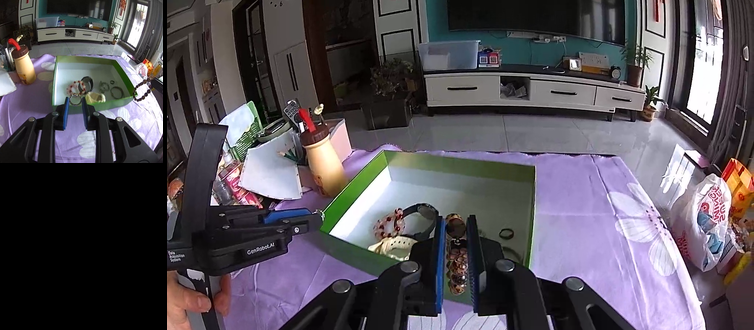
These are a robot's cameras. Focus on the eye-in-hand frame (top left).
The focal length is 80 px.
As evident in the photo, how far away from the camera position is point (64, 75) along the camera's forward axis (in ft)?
1.025

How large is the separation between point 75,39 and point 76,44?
15.2 centimetres

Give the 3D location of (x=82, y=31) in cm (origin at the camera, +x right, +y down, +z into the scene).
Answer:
(4.0, -113.2, 150.5)

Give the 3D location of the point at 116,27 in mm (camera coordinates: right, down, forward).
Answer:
(1200, -1738, 1849)

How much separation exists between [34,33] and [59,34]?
1.918 feet

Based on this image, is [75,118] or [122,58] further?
[122,58]

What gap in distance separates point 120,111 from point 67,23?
79.08 inches

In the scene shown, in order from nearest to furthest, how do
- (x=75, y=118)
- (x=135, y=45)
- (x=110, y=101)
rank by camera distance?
1. (x=110, y=101)
2. (x=75, y=118)
3. (x=135, y=45)

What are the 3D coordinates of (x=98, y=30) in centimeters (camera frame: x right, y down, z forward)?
(46.8, -128.3, 162.6)

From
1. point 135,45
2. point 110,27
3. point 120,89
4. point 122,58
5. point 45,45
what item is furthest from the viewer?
point 135,45

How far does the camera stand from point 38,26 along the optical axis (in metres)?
1.058

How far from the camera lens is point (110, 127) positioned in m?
0.068

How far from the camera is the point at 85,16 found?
1426 mm

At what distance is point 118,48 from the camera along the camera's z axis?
2.095m

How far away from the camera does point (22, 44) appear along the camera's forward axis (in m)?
1.014

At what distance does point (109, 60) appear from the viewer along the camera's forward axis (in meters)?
0.338

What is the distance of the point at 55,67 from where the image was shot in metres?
0.234

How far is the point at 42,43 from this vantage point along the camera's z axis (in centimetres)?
141.7

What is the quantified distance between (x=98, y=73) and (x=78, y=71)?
0.095m

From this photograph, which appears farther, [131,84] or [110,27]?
[110,27]

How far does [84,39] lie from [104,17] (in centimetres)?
98.8

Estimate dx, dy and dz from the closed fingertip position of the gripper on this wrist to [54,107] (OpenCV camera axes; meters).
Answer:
(-0.049, 0.027, 0.026)

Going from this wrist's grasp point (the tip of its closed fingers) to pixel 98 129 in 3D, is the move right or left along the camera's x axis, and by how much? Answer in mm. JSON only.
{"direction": "right", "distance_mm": 28}

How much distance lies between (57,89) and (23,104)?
0.443 ft

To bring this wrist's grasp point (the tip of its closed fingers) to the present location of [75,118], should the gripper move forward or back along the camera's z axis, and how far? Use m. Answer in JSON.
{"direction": "forward", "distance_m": 0.078}

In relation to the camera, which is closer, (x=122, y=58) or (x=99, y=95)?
(x=99, y=95)

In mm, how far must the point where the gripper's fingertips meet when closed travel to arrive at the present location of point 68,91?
134
